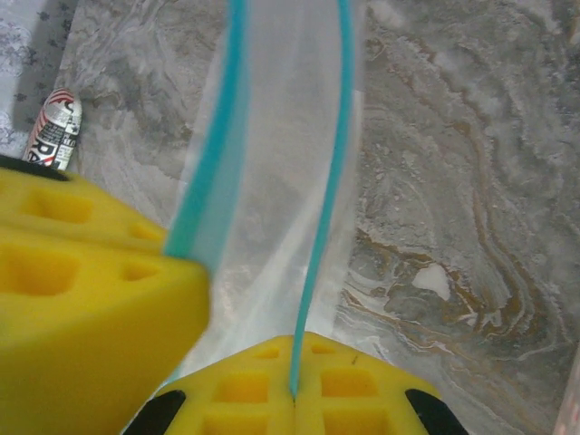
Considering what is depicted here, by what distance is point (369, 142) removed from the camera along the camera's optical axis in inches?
9.24

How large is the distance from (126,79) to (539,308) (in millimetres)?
420

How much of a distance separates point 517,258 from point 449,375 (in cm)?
7.4

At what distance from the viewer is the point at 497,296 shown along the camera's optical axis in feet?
0.618

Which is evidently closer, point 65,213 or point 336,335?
point 65,213

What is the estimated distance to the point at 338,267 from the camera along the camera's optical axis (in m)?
0.237

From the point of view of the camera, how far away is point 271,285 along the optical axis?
26.0cm

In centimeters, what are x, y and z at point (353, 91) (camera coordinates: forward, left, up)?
(24.5, -4.3, 8.7)

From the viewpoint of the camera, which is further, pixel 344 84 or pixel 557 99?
pixel 344 84

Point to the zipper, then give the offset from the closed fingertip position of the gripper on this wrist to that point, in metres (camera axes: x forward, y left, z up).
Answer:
(337, 154), offset (0.158, -0.032, 0.080)

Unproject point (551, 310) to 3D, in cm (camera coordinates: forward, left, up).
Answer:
(17.6, -13.1, -4.6)

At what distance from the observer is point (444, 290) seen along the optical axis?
0.202 meters

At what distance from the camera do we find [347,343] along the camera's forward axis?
0.748ft

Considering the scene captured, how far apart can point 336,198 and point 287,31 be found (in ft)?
0.480

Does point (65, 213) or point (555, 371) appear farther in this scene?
point (555, 371)

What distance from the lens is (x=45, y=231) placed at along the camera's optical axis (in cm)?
5.8

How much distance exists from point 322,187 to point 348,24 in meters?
0.117

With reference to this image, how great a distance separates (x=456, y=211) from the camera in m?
0.203
